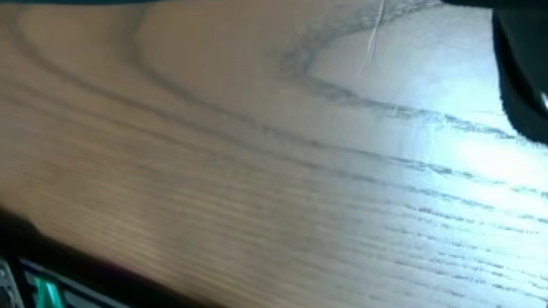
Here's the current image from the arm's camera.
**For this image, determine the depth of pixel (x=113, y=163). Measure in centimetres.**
Roughly 31.1 cm.

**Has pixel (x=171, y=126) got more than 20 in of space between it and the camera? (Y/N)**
N

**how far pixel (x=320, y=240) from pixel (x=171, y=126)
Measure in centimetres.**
About 9.3 cm.

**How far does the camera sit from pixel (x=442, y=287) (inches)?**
Around 8.8 in.

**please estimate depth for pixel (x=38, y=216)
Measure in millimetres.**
It's about 391 mm away.

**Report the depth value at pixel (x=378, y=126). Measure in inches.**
Estimated at 8.1 in.

